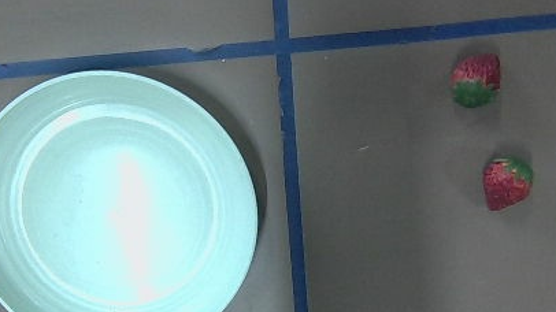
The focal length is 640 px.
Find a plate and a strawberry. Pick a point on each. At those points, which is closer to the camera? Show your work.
Plate: at (112, 200), depth ≈ 44.5 cm
Strawberry: at (477, 73), depth ≈ 40.2 cm
Compare the depths: 40.2 < 44.5
Closer to the camera: strawberry
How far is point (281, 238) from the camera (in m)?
0.46
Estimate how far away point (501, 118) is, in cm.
43.6
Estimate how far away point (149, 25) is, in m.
0.42
